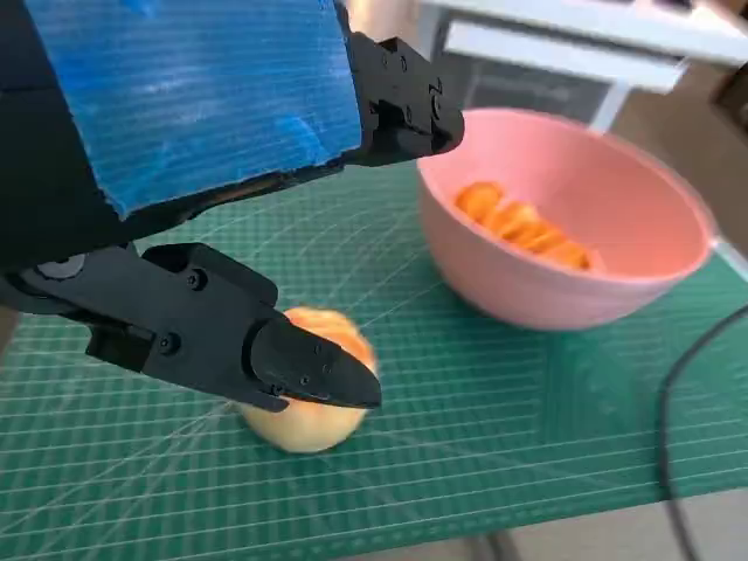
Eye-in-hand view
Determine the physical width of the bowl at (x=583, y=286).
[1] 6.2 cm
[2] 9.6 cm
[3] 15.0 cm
3
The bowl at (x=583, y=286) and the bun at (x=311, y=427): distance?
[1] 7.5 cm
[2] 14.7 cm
2
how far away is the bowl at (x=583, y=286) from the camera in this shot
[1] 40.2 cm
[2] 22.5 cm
2
